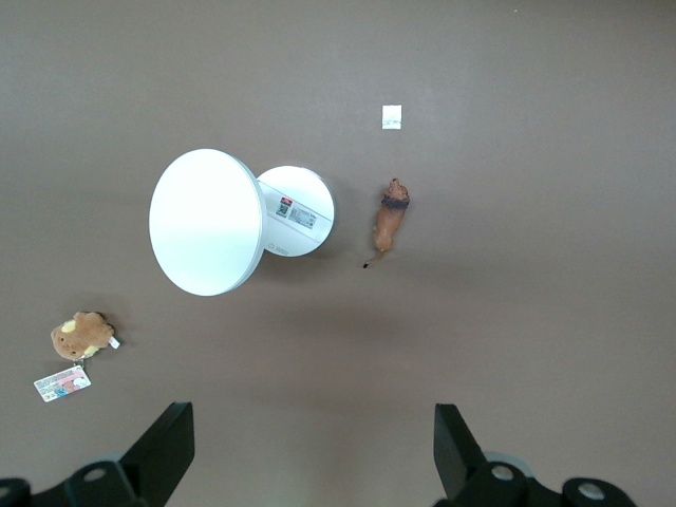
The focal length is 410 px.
1. Distance of point <396, 216> from the lens?
52.1 cm.
2. Taking depth into account, what's the distance between point <43, 170> and point <472, 29>?
60.5 cm.
3. how far away is point <362, 99> from the camera in this shot
52.8 cm.
4. How far back from the lens is point <652, 198>?
53.6 cm.
